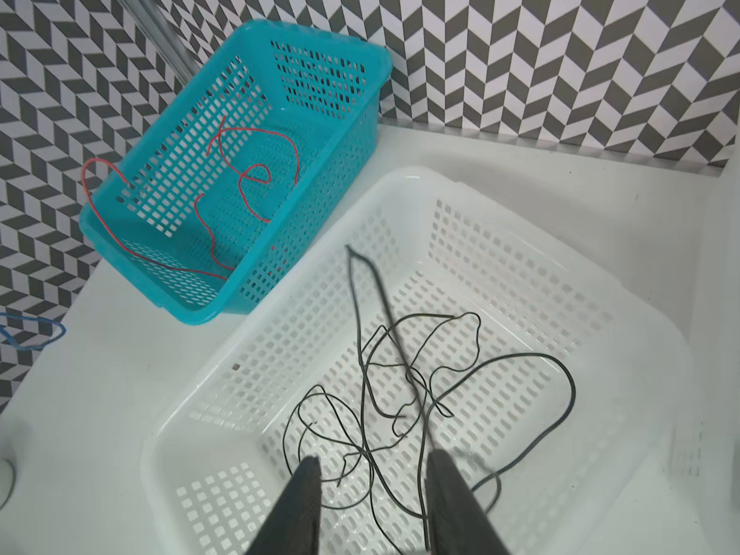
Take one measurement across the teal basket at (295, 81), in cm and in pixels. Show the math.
Physical span ≈ 35.5 cm
Edge pixels: (140, 290), (357, 39)
Apparent span = √((357 − 140)² + (290 − 39)²) = 332 px
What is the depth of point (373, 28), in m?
0.38
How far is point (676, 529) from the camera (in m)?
0.23
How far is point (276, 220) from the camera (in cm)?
31.2
